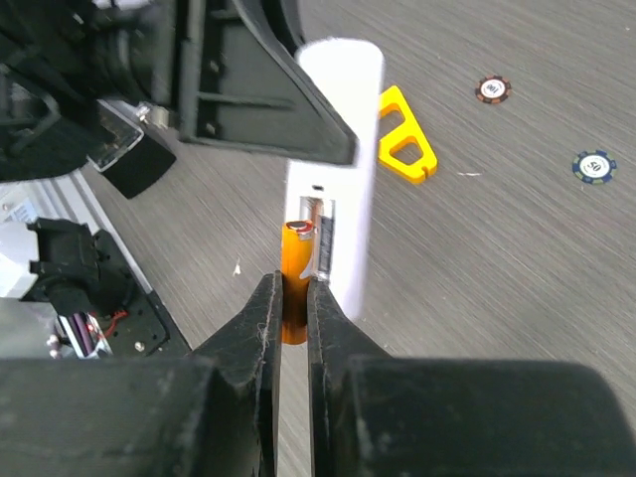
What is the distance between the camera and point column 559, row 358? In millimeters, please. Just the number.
403
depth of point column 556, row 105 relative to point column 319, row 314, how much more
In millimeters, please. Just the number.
386
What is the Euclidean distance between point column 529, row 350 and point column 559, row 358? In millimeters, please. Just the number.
26
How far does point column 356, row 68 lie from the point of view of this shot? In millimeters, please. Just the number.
198
